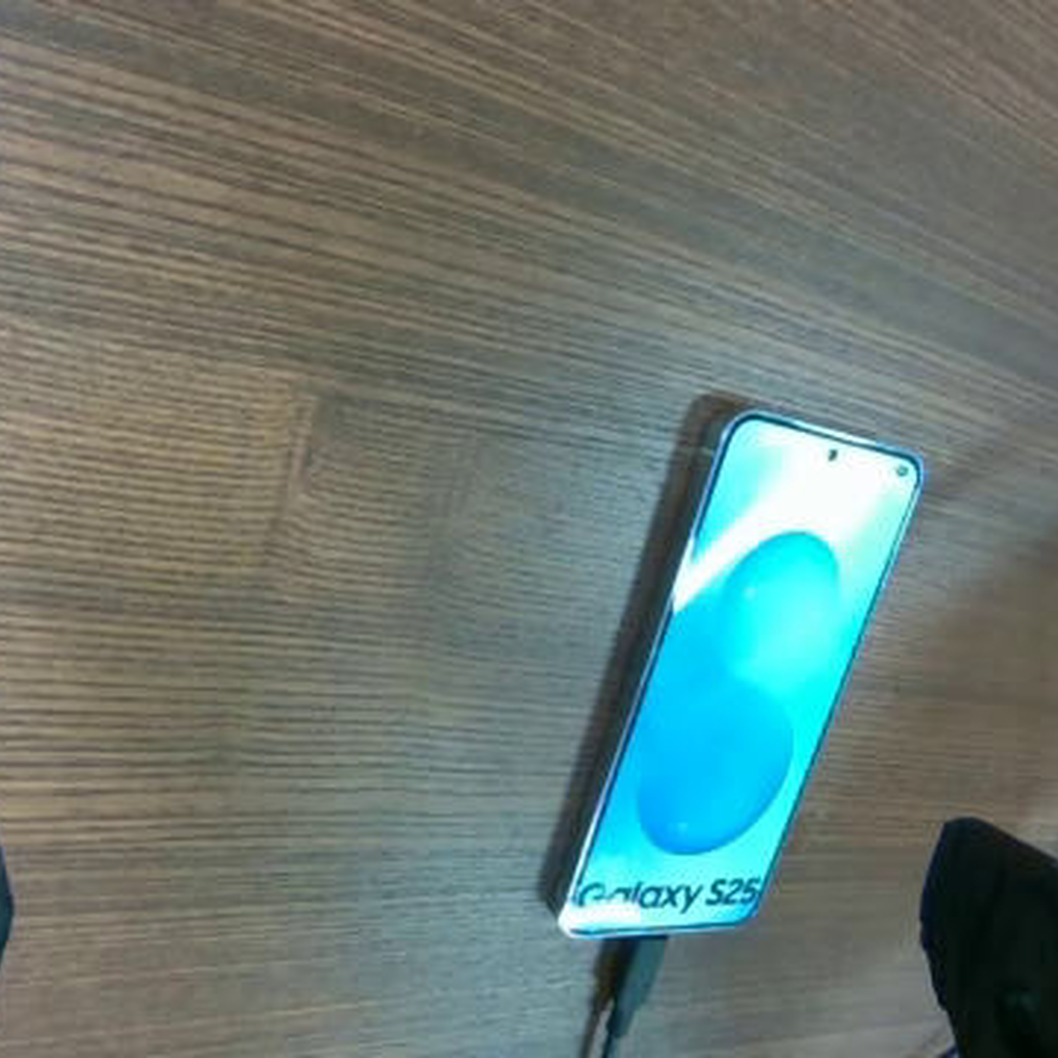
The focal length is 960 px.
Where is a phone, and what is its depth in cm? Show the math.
Location: (812, 489)
Endpoints: (637, 934), (831, 432)
Size in pixels = √((831 − 637)² + (934 − 432)²) = 538 px
Real size ≈ 14.4 cm
Depth = focal length × real size ÷ size in pixels = 960 × 14.4 ÷ 538 = 25.7 cm
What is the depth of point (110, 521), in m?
0.175
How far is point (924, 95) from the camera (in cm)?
22.3
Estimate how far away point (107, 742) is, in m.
0.188
